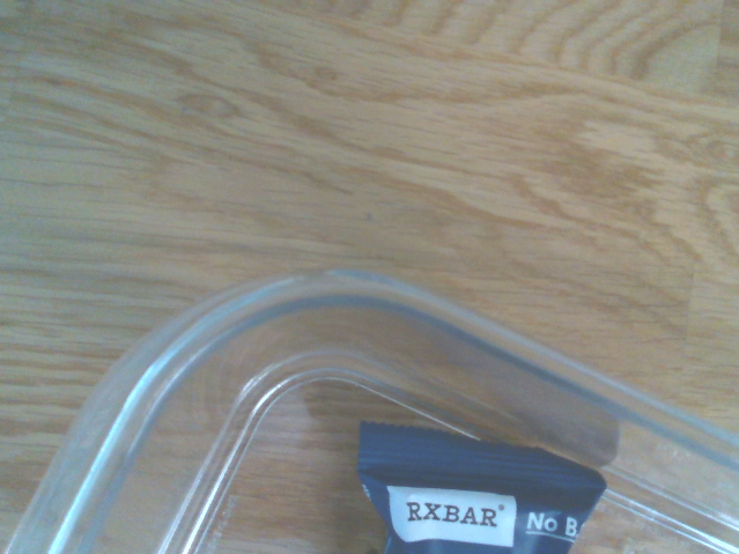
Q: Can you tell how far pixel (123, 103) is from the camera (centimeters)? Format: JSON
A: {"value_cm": 19.3}
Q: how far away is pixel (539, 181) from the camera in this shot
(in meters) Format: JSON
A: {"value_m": 0.204}
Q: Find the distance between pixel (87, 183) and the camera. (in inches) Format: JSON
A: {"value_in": 7.5}
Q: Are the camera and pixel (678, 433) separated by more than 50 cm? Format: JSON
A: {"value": false}
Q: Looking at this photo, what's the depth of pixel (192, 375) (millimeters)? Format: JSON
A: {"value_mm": 189}
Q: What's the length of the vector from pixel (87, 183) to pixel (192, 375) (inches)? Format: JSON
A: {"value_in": 2.3}
